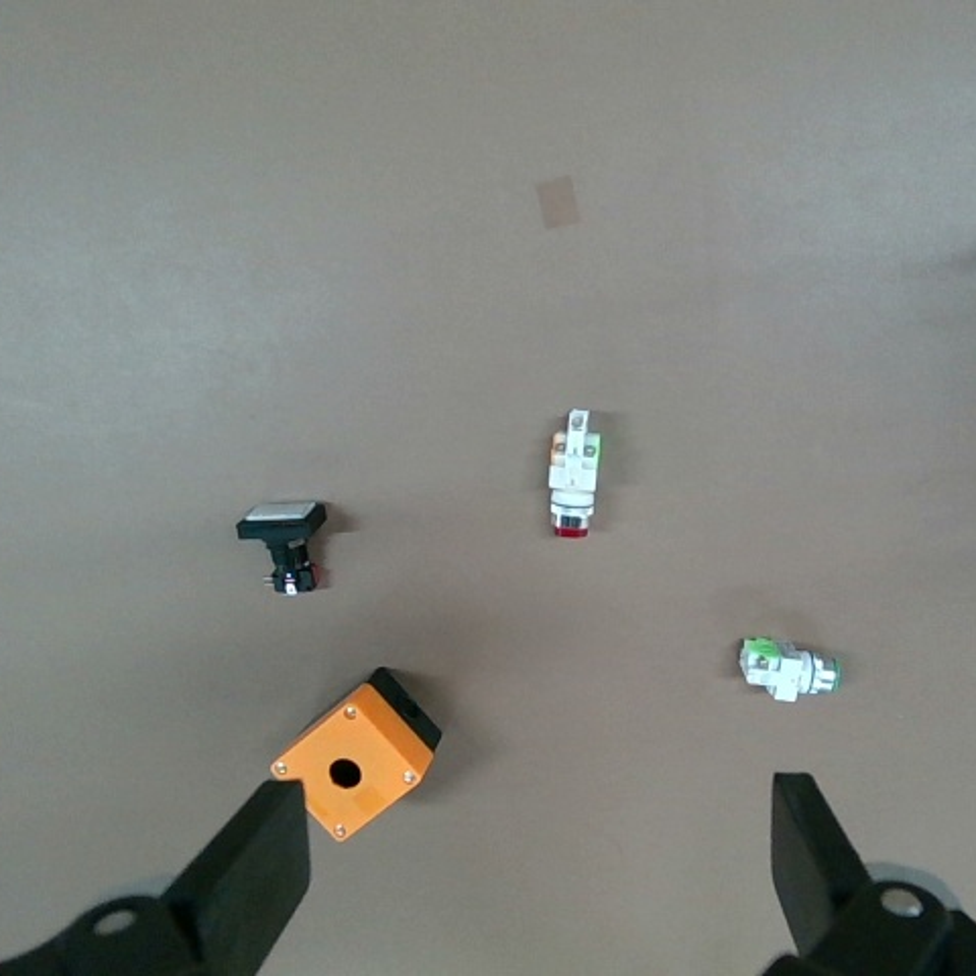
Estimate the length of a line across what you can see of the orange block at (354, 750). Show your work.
Actual size ≈ 7.3 cm
Edge pixels: (325, 716), (396, 799)
Apparent size = √((396 - 325)² + (799 - 716)²) = 109 px
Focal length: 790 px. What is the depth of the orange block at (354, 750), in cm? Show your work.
Depth = focal length · actual size / apparent size = 790 · 7.3 / 109 = 52.9 cm
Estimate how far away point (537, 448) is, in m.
0.54
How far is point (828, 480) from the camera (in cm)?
53.1
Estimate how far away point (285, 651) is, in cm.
57.2
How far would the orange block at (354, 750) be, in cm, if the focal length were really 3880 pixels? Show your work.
Depth = focal length · actual size / apparent size = 3880 · 7.3 / 109 = 259.9 cm
